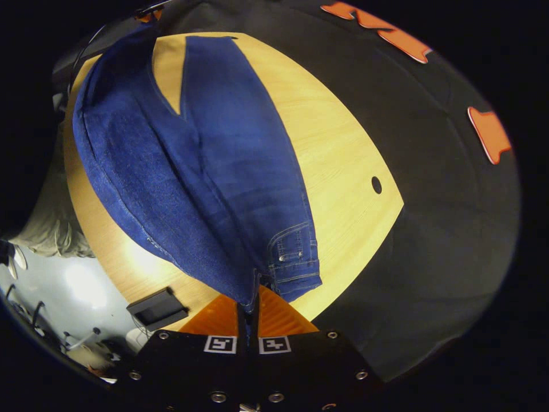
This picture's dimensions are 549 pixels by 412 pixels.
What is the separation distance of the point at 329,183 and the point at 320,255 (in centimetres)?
16.4

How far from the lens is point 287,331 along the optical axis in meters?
0.073

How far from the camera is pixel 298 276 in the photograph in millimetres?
292

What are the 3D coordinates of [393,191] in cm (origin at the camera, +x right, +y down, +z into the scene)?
(38.5, -5.4, 49.6)

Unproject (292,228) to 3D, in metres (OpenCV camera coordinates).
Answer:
(0.031, 0.042, 0.302)

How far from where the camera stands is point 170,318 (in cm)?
18.4

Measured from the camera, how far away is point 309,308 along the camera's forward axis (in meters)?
0.308

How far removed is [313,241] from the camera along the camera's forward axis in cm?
31.7

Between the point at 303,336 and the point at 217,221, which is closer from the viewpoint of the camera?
the point at 303,336

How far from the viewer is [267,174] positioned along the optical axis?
302 millimetres

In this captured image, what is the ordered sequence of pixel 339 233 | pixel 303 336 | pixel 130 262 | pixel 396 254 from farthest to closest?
pixel 396 254, pixel 339 233, pixel 130 262, pixel 303 336

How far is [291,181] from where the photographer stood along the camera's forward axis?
322 mm

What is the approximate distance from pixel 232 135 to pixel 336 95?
1.288ft

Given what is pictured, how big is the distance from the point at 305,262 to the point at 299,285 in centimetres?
4.6

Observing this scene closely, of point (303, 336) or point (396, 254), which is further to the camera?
point (396, 254)

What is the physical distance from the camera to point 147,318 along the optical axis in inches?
6.59

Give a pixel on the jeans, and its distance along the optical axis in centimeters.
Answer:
[199,171], 24.2 centimeters

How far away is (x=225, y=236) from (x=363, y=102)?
507mm
